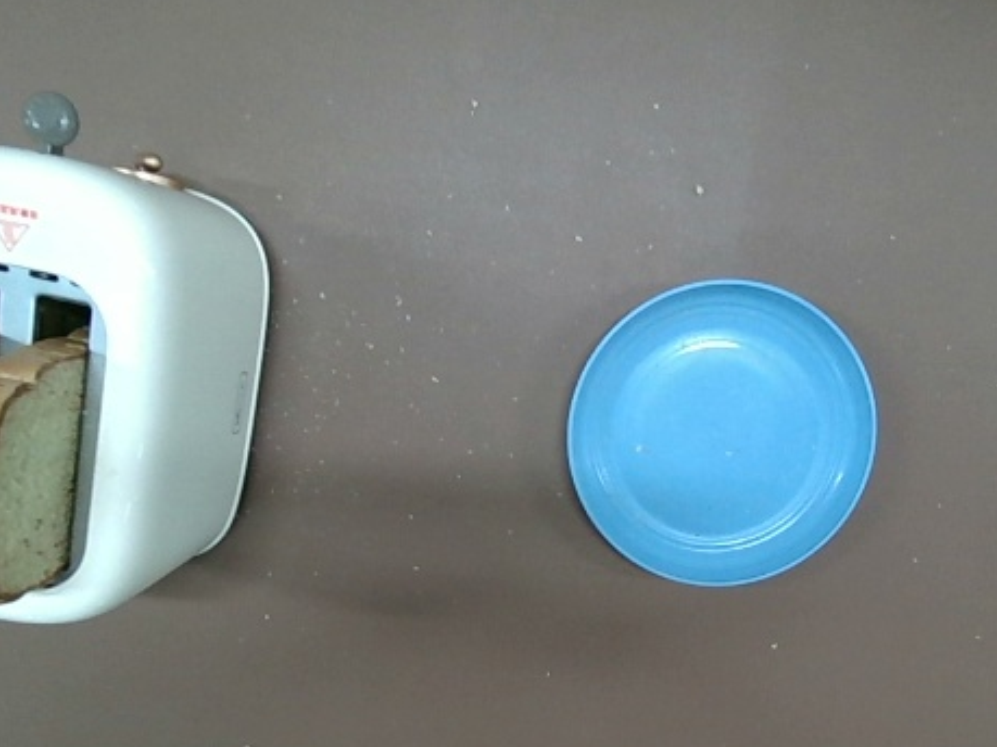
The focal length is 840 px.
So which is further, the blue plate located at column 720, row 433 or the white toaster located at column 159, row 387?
the blue plate
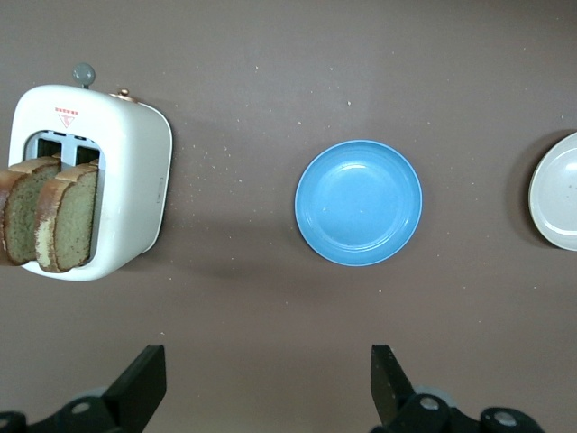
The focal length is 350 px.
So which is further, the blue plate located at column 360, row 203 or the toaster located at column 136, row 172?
the blue plate
